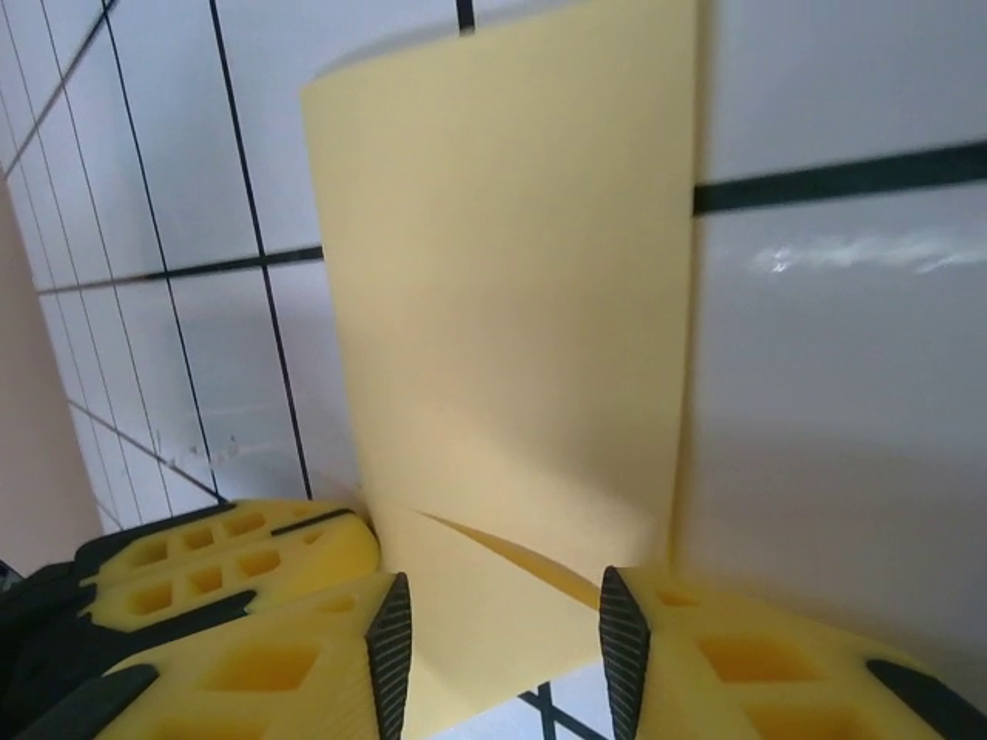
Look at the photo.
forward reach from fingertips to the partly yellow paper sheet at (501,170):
3.9 centimeters
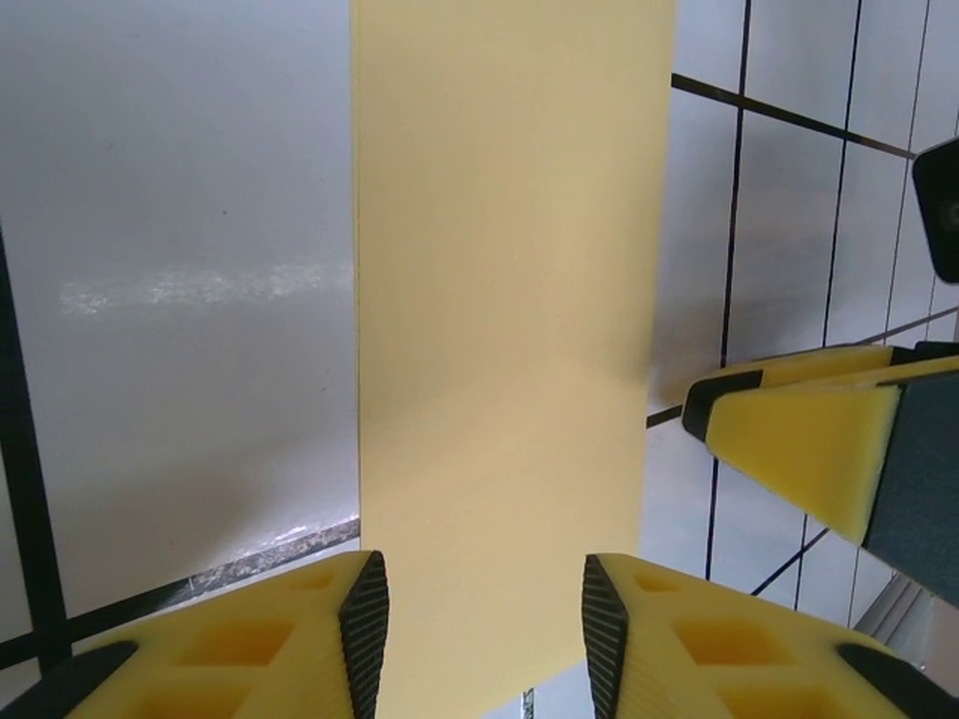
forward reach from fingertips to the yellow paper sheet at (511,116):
7.1 centimeters
